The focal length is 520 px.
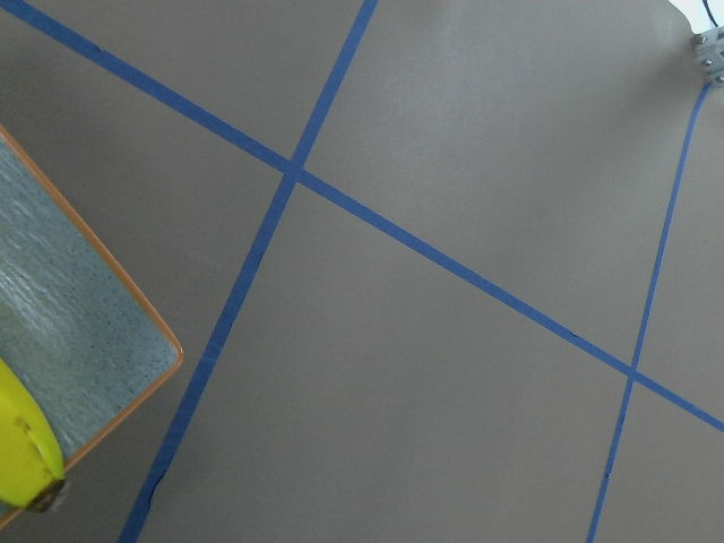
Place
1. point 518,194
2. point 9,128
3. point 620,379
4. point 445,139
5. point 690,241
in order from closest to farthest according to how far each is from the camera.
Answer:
point 9,128
point 445,139
point 518,194
point 620,379
point 690,241

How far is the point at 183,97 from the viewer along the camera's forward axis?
0.328 m

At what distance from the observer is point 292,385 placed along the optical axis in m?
0.356

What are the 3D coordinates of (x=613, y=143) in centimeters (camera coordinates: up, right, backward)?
(13.2, 25.3, -52.8)

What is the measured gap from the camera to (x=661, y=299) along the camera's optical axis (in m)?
0.559

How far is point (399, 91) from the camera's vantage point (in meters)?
0.406

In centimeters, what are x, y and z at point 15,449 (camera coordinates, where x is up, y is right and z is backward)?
(-7.1, -14.0, -21.1)

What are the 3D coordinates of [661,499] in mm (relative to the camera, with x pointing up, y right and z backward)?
(-237, 314, -548)

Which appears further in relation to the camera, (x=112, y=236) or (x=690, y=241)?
(x=690, y=241)

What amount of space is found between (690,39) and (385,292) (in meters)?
0.503

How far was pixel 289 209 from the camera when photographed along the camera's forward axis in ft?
1.177

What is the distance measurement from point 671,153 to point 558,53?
0.627 feet

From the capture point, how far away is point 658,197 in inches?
22.11

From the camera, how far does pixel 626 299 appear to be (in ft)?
1.737

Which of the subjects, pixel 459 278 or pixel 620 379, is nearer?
pixel 459 278

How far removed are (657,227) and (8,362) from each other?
58.1 centimetres

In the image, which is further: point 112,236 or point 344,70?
point 344,70

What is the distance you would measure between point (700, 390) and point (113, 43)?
65.6 cm

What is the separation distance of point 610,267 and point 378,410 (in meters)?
0.288

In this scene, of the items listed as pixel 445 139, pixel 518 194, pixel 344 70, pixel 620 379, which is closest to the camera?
pixel 344 70

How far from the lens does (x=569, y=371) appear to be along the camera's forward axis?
487mm

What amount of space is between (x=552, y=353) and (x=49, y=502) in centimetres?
39.9

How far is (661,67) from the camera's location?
0.570 metres
